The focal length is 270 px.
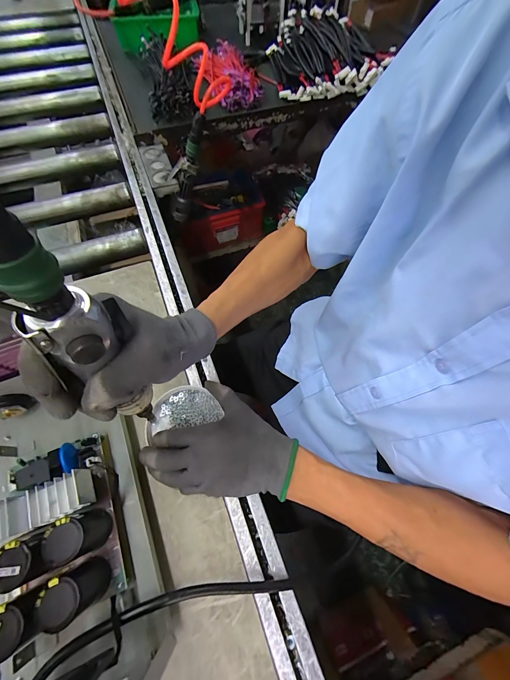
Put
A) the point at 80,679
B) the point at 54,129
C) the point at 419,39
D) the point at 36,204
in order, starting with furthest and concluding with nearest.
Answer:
the point at 54,129
the point at 36,204
the point at 419,39
the point at 80,679

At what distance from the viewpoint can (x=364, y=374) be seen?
0.313 m

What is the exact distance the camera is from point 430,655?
0.566 m

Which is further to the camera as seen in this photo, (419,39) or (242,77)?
(242,77)

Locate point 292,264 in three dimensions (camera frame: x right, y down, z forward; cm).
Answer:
(4.8, -9.6, 34.2)

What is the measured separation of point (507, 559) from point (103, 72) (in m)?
1.234

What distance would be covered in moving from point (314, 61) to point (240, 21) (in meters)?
0.347

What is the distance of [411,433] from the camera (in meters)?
0.267

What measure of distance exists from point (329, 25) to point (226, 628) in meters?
1.189

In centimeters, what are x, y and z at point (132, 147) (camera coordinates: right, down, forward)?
(-27.1, -42.6, 59.4)

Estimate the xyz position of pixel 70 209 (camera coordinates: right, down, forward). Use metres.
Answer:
(-0.379, -0.267, 0.550)

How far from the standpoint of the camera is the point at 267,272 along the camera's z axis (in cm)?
31.7

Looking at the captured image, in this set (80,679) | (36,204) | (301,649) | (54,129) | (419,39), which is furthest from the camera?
(54,129)

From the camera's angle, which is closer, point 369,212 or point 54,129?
point 369,212

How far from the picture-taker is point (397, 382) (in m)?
0.267

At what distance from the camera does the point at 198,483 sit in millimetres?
287

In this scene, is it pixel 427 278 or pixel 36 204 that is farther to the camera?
pixel 36 204

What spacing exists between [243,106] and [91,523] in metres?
0.843

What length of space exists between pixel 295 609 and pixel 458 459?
0.719ft

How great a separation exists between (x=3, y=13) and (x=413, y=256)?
1.423 m

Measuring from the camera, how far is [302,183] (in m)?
0.930

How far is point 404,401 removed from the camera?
257 mm

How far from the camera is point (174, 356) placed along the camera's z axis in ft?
0.675
